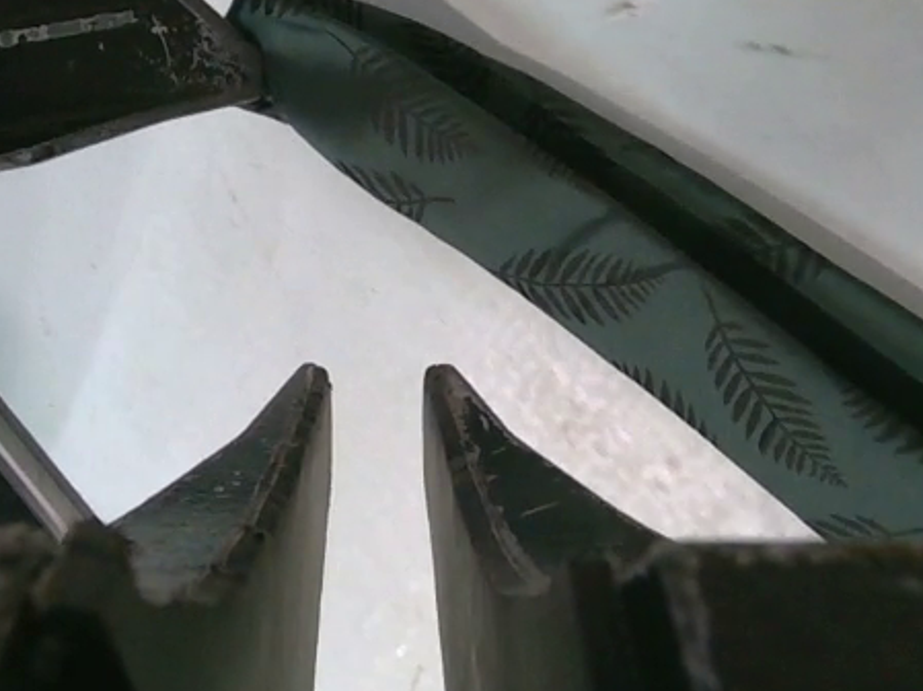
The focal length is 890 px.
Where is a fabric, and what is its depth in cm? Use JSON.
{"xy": [905, 447], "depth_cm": 16.6}
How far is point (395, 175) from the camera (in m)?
0.209
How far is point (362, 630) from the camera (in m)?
0.266
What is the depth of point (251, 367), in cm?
26.8
